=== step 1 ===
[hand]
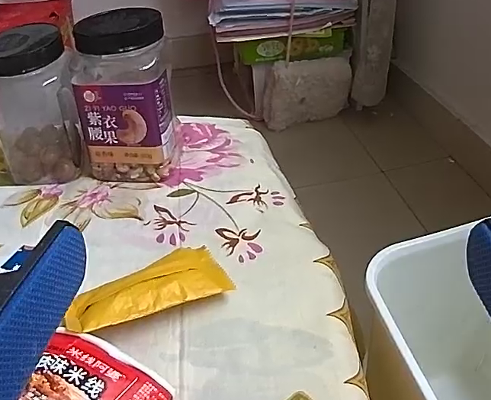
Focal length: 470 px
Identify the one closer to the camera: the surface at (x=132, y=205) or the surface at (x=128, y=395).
surface at (x=128, y=395)

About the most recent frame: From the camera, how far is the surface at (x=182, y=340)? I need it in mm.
346

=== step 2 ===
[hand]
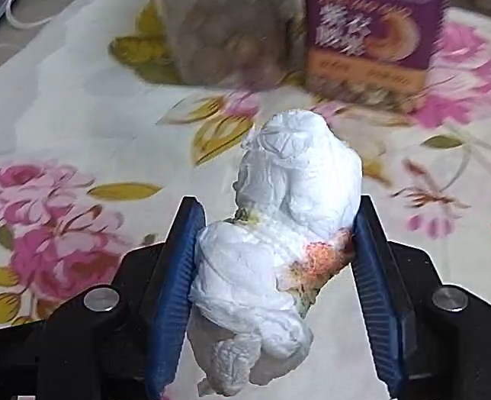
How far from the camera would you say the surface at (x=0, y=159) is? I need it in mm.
357

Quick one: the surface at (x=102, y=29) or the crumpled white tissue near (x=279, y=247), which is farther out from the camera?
surface at (x=102, y=29)

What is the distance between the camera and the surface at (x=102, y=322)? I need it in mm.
78

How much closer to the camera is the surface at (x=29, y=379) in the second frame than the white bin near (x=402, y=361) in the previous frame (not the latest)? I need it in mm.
235

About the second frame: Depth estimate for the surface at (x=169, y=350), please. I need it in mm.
87

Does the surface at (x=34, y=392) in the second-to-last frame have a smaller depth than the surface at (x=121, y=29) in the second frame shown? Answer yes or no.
Yes

